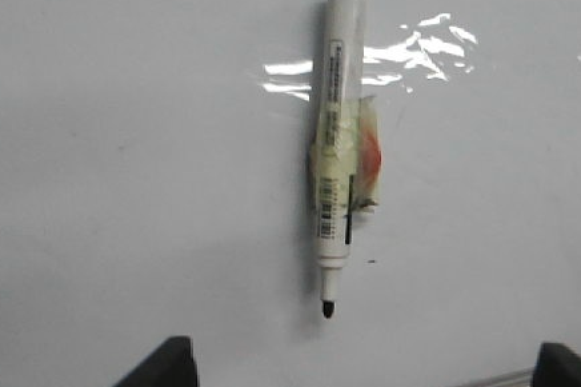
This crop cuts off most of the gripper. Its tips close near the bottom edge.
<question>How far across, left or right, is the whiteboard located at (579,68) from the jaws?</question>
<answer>Looks like 9.8 cm to the right.</answer>
